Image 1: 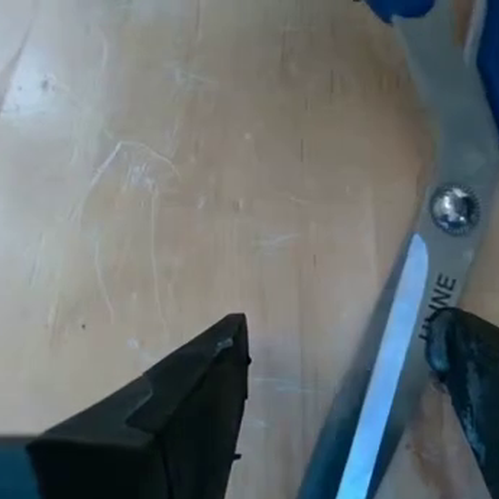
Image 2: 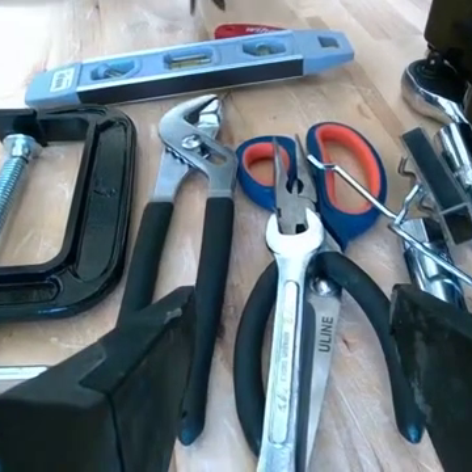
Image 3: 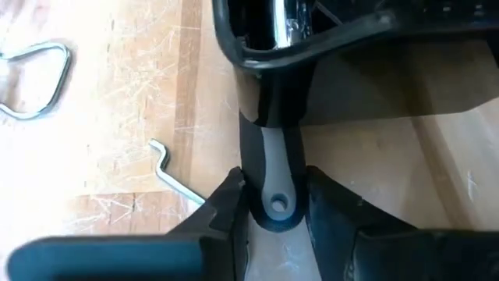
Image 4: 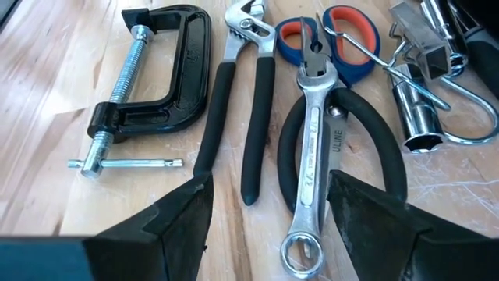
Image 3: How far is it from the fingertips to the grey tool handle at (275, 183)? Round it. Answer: The distance separating the grey tool handle at (275, 183) from the fingertips is 0.02 m.
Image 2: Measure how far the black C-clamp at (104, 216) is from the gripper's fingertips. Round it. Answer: Measured from the fingertips, the black C-clamp at (104, 216) is 0.14 m away.
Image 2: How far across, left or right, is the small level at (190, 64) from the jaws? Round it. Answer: Lining my fingers up with the small level at (190, 64) takes a sideways move of 0.05 m left.
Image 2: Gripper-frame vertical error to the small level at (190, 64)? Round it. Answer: The vertical component of the small level at (190, 64)'s offset from the gripper axis, in the wrist image, is 0.06 m up.
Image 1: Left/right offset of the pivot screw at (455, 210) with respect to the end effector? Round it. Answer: Centering the tool tip on the pivot screw at (455, 210) calls for a sideways translation of 0.02 m right.
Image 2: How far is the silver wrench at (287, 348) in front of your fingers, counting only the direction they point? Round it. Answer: The silver wrench at (287, 348) lies ahead of the gripper tips, along the gripper axis, by 0.04 m.
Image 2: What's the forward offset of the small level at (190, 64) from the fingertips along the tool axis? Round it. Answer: In the gripper's forward direction, the gap from the tips to the small level at (190, 64) measures 0.22 m.
